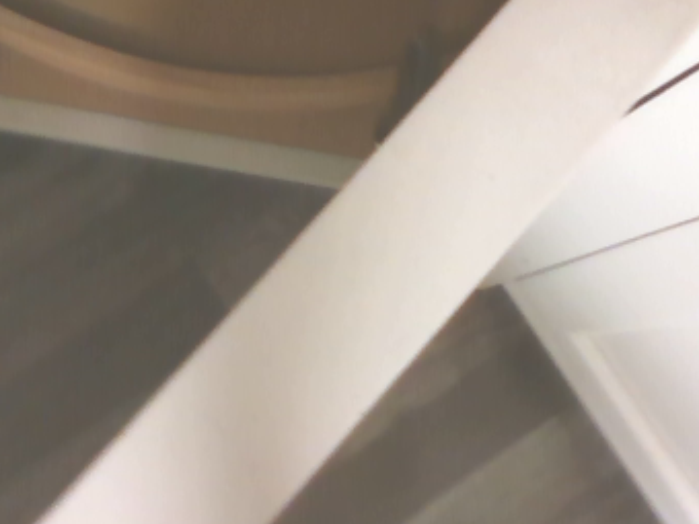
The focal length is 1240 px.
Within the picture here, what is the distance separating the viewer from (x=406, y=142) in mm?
144

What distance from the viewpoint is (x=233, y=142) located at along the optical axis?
833mm

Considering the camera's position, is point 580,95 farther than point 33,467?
No

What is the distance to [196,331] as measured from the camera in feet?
3.00

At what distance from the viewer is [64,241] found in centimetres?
90.9

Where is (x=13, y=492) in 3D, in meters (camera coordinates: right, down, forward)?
(-0.241, 0.165, 0.888)

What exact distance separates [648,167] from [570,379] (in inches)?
12.38

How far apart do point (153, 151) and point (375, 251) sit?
2.319 feet

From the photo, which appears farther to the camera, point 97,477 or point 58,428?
point 58,428

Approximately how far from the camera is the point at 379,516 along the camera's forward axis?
2.989 ft

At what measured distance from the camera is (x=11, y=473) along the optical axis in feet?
2.92

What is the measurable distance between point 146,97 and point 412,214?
0.69 metres

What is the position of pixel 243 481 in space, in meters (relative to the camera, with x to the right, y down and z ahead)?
(-0.012, 0.025, 0.138)

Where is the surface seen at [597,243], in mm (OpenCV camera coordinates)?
(133, -10, 672)

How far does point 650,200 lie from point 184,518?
47.1 centimetres

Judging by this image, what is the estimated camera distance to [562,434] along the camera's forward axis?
0.93m

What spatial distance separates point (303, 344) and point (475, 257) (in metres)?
0.02

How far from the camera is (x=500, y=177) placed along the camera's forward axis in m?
0.14

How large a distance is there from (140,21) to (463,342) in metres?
0.33

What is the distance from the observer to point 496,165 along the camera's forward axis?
5.73 inches

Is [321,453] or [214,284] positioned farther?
[214,284]
